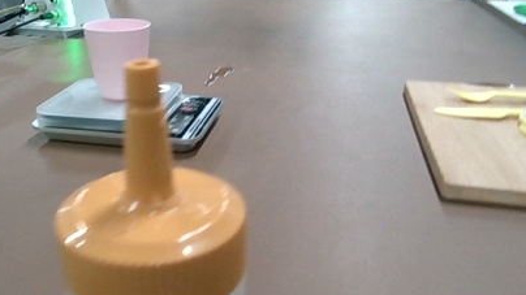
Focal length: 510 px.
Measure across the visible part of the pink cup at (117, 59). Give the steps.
Real size ≈ 10.0 cm
Edge pixels: (117, 18), (117, 99)
Apparent size = 99 - 18 = 81 px
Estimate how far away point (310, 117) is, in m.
0.642
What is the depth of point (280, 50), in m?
0.973
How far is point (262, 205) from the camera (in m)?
0.446
